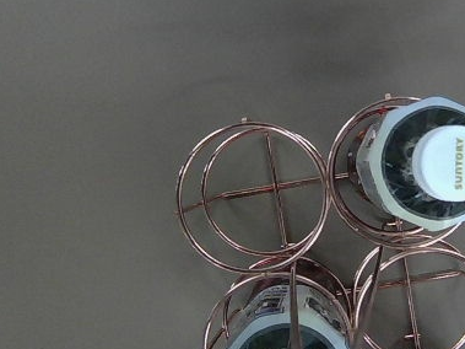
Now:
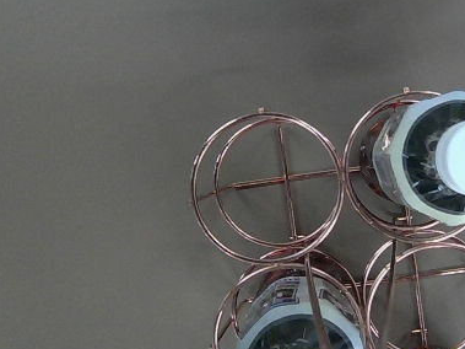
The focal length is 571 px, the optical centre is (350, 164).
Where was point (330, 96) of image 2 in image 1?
[317, 104]
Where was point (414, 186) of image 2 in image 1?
[393, 192]
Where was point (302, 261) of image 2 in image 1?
[289, 269]
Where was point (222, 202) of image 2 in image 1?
[211, 212]
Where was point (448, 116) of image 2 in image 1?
[425, 122]
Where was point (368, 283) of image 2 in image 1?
[357, 289]
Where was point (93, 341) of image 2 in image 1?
out of view
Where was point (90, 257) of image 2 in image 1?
[81, 270]
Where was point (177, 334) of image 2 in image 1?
[169, 345]
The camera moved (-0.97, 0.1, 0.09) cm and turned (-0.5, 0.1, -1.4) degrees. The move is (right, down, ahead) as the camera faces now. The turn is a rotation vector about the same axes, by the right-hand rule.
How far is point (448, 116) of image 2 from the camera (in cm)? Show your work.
Same point in image 1: (425, 122)
Lens distortion: small
Without the rotation = (425, 122) rotated by (0.5, -0.1, 1.4) degrees = (425, 119)
Shift in x = 425 − 448 = -23 px
Pixels from centre = 425 − 350 = 75 px
Depth = (focal length × move right − pixels from centre × move ahead) / shift = (571 × (-0.97) − 75 × 0.09) / (-23) = (-553.87 − 6.75) / (-23) = -560.62 / (-23) = 24.4 cm
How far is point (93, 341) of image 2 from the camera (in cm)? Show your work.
Same point in image 1: out of view, so can't triangulate
Depth ≈ 43.4 cm
